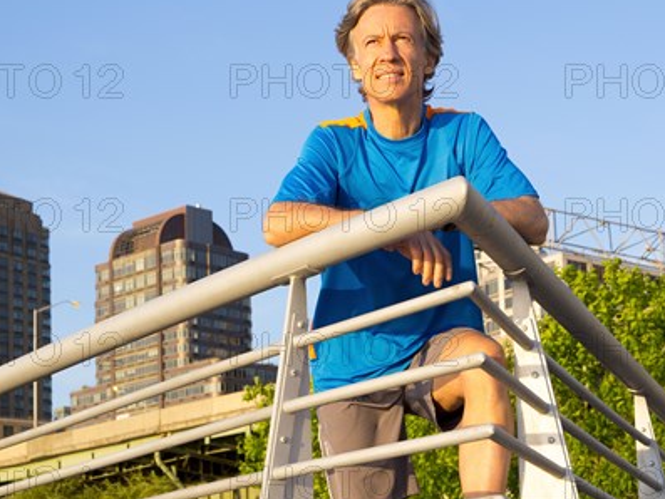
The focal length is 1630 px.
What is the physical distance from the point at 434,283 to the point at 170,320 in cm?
72

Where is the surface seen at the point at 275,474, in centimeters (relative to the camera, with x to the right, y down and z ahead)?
(-14, 54, 387)

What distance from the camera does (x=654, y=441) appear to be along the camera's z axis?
5.09 metres

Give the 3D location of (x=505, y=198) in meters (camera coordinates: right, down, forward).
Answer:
(0.49, -0.15, 4.64)

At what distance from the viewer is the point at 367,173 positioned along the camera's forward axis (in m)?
4.76

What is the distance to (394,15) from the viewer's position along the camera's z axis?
483 centimetres

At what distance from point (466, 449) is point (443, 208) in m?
0.81

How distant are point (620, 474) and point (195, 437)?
70.5 feet

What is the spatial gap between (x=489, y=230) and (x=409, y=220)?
205 mm

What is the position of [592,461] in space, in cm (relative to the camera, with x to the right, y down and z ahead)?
(399, 326, 2488)

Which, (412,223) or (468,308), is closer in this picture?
(412,223)

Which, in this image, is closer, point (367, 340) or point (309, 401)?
point (309, 401)

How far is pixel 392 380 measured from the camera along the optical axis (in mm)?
3661

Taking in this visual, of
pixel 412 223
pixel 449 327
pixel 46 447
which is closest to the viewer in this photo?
pixel 412 223

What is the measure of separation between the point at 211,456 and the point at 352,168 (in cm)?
5201

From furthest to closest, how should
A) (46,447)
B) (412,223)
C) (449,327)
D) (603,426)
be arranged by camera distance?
1. (46,447)
2. (603,426)
3. (449,327)
4. (412,223)

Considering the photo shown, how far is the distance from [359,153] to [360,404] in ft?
2.44

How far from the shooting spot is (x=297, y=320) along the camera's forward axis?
4.06 meters

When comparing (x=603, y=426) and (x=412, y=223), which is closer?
(x=412, y=223)

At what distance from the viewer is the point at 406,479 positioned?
4.59 metres

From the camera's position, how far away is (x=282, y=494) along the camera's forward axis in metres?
3.91

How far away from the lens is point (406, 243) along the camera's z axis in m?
4.32

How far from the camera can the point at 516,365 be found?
3959mm
